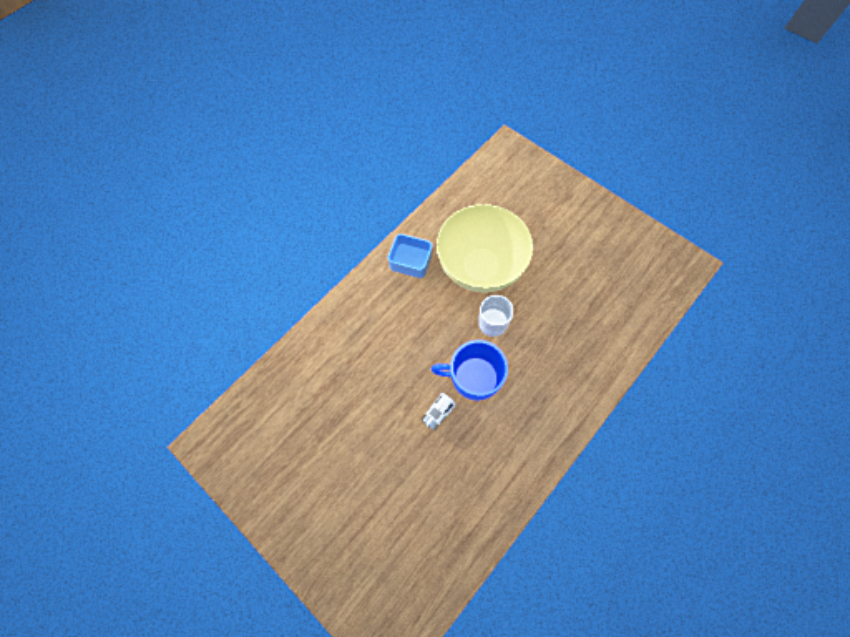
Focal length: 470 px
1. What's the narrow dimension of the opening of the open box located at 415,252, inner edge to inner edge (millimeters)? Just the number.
64
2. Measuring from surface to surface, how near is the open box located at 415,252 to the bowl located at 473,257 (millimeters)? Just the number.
21
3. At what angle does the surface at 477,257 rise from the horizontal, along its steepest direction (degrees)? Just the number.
2
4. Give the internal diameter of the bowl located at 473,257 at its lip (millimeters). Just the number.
180
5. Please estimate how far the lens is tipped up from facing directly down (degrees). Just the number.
22
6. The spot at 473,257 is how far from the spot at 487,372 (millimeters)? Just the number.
249
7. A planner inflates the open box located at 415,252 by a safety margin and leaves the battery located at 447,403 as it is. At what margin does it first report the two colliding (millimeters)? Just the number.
249
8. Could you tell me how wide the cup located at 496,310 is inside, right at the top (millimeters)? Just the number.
57
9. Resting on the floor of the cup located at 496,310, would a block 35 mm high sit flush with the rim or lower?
yes
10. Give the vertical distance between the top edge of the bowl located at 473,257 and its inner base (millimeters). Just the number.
80
